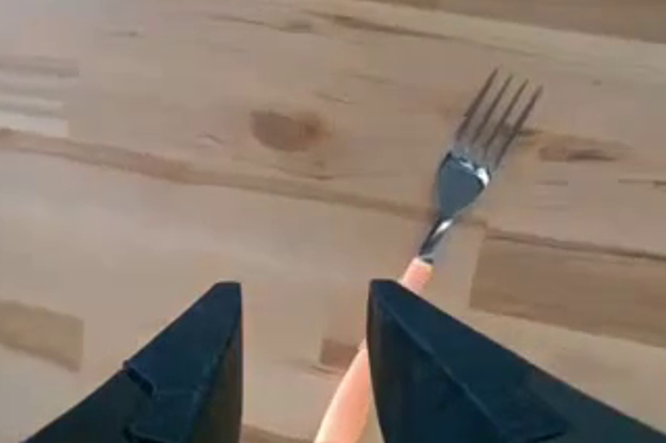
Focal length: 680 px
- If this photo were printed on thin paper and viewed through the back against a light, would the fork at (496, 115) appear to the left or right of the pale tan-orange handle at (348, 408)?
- left
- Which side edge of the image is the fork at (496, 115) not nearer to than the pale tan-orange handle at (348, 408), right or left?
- left
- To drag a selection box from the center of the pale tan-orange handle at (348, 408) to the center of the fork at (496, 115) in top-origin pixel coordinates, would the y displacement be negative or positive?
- negative
